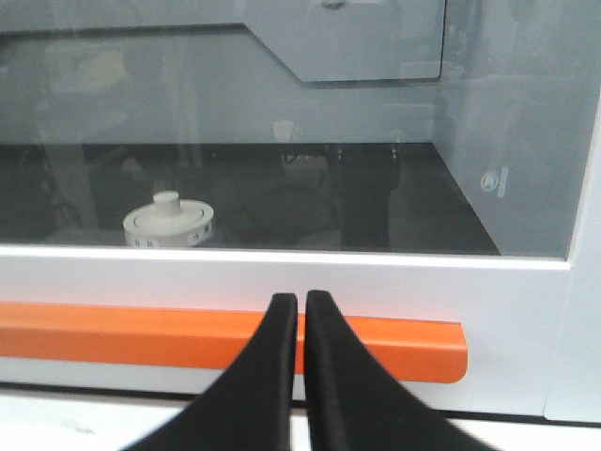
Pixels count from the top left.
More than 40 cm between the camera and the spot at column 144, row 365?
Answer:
no
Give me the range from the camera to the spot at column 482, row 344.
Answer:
27.4 cm
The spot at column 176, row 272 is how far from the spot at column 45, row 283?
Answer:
9.1 cm
